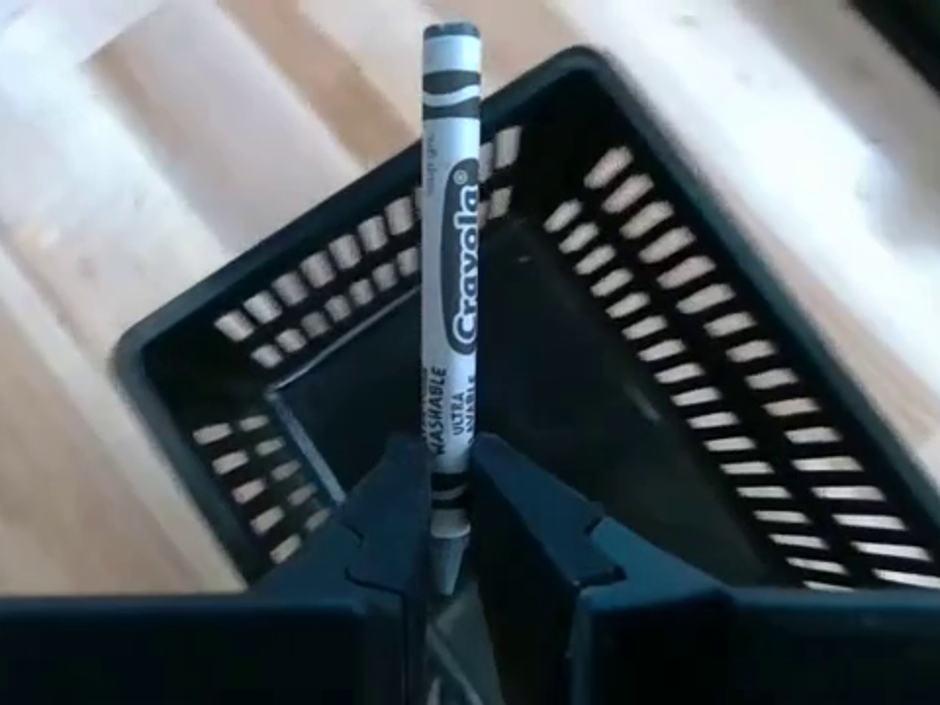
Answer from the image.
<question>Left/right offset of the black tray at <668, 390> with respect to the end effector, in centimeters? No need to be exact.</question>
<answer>That's 6 centimeters right.</answer>
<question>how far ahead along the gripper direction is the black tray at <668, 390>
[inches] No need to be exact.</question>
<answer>Still 2 inches.</answer>
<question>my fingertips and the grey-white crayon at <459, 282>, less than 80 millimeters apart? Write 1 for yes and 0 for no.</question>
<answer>1</answer>
